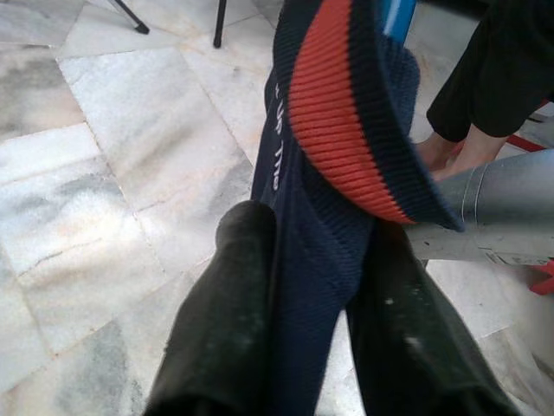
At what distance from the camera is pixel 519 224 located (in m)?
0.284

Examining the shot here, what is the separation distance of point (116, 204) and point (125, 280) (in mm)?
183

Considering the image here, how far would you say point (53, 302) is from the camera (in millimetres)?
719

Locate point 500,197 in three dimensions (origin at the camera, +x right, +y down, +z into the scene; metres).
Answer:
(0.190, -0.011, 0.294)

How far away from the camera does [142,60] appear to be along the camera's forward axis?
98.4cm

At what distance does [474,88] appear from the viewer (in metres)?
0.639

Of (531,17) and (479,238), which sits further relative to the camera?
(531,17)

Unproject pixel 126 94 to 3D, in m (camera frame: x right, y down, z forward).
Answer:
(-0.411, -0.314, 0.937)

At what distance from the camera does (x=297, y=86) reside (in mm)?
61

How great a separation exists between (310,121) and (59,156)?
0.961 metres

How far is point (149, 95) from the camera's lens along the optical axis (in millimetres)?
944

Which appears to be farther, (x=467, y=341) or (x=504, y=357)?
(x=504, y=357)

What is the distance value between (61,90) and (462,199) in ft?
3.288

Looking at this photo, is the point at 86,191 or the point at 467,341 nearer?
the point at 467,341

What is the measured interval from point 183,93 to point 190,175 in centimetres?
25.6

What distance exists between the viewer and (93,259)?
2.507 feet

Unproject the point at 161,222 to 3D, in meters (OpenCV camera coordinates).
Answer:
(-0.276, 0.030, 0.819)

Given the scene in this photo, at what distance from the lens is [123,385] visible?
688mm

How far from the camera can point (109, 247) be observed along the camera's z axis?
2.558ft

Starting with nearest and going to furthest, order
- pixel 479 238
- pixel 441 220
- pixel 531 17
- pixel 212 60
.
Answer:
pixel 441 220, pixel 479 238, pixel 531 17, pixel 212 60

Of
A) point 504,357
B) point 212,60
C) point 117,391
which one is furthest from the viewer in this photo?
point 212,60

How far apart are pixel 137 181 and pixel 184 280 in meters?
0.274

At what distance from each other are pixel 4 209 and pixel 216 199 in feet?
1.562
